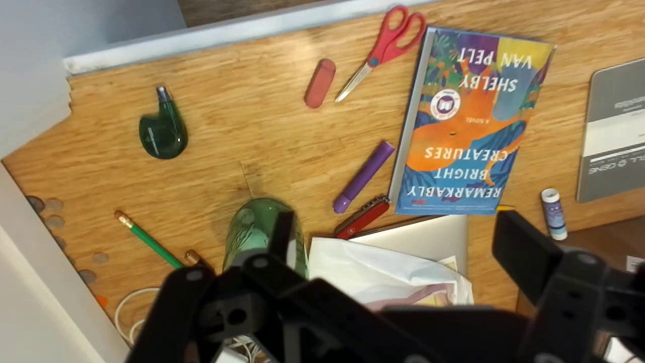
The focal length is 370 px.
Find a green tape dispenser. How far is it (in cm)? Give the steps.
Pixel: (163, 128)
Endpoints: (139, 134), (180, 115)
Size in pixels = √((180 − 139)² + (134 − 115)²) = 45 px
Physical size ≈ 5.0 cm
Distance = focal length × physical size / size in pixels = 370 × 5.0 / 45 = 41.1 cm
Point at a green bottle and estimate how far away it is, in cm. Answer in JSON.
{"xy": [259, 214], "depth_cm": 44.6}
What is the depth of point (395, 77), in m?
0.45
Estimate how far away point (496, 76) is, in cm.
43.8
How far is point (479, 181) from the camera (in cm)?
49.9
